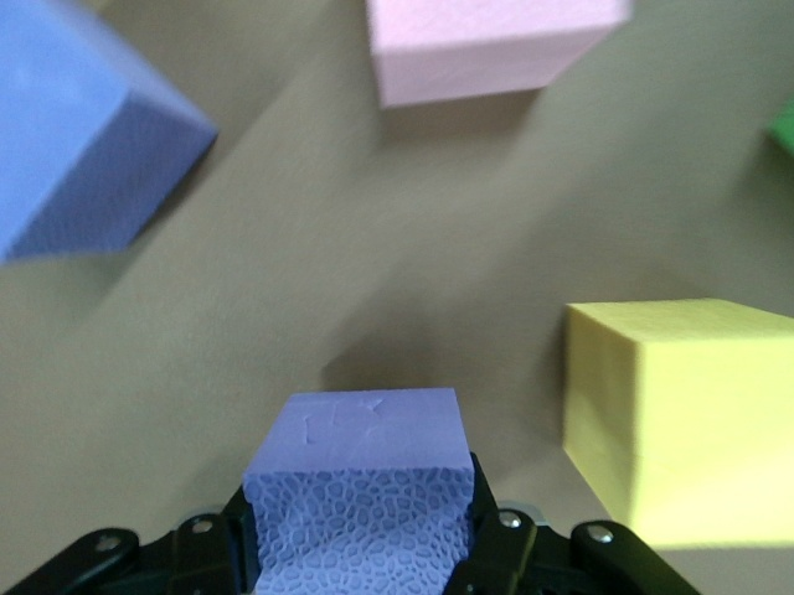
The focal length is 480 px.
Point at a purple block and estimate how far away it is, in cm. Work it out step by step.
Position in the image: (360, 477)
Edge pixels: (245, 492), (473, 491)
Size in the image = sqrt((473 - 245)**2 + (492 - 491)**2) = 228 px
True size ~ 5.9 cm
Distance = focal length * true size / size in the image = 480 * 5.9 / 228 = 12.4 cm
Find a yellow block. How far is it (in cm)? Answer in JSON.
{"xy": [679, 391], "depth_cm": 13.4}
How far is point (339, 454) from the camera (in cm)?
12.9
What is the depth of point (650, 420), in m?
0.135
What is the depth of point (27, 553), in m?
0.209
